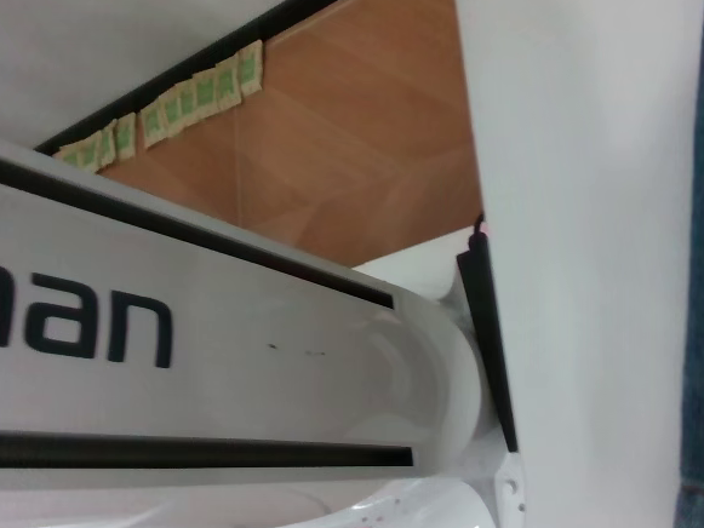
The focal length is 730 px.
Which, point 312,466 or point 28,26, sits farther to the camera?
point 28,26

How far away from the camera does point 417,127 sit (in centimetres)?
121.2

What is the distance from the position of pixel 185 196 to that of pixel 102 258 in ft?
3.669

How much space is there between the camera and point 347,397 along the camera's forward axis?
581 mm

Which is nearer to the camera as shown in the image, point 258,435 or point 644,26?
point 644,26

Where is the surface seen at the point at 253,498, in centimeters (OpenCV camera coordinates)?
(-6.8, 16.3, 51.2)

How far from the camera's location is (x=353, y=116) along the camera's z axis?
1.299 metres

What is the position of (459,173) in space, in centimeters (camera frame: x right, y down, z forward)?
(16.9, -14.1, 114.4)

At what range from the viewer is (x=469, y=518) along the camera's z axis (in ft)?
2.465

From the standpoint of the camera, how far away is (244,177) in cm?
142.8

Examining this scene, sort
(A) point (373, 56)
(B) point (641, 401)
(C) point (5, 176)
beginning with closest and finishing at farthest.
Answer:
(B) point (641, 401)
(C) point (5, 176)
(A) point (373, 56)

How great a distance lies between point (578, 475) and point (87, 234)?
0.970 feet

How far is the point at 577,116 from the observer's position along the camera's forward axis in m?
0.280

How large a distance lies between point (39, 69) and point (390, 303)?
3.810ft

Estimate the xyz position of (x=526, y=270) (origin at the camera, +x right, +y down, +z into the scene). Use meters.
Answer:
(0.067, 0.003, 0.280)

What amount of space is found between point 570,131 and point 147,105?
1.501 meters

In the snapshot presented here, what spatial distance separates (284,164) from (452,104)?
35.4 cm

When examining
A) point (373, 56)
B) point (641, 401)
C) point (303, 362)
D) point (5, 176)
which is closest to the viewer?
point (641, 401)

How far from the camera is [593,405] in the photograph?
0.854 feet

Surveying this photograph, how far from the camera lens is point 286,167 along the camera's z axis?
4.490 ft

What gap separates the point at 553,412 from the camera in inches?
10.41

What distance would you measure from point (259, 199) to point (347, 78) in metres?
0.277

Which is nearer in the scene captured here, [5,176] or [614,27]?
[614,27]
